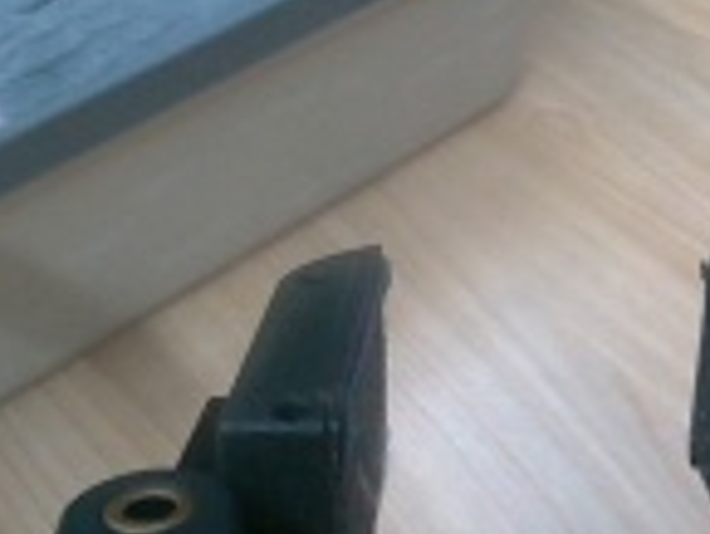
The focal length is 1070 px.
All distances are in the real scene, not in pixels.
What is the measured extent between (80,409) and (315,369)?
21.7 cm

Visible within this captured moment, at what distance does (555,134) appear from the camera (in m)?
0.335

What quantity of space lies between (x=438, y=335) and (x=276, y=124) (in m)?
0.071

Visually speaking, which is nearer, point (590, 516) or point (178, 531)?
point (178, 531)

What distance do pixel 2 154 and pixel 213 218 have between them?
72 mm

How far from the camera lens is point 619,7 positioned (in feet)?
1.217

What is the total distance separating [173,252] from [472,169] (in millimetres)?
97

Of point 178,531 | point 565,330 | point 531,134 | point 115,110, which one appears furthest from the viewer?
point 531,134

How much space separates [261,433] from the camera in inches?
2.97

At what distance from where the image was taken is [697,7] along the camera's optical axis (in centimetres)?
36.8

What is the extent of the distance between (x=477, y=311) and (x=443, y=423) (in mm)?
37

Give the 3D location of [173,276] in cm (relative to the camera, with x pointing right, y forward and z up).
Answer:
(-4.9, 29.5, -0.3)

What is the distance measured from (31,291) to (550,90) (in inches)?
6.99

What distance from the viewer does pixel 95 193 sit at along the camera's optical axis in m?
0.254

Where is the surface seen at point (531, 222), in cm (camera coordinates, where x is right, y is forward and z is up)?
(5.3, 31.3, 1.3)

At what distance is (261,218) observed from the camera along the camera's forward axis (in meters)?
0.302

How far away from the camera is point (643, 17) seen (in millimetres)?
366

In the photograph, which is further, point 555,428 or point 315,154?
point 315,154

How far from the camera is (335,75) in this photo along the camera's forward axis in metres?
0.280

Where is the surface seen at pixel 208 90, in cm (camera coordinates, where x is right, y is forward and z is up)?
(-3.3, 24.8, 4.0)

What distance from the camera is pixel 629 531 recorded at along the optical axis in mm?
251

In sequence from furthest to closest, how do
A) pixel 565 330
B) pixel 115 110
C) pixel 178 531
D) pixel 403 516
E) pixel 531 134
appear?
1. pixel 531 134
2. pixel 565 330
3. pixel 403 516
4. pixel 115 110
5. pixel 178 531

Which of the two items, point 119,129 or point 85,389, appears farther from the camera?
point 85,389
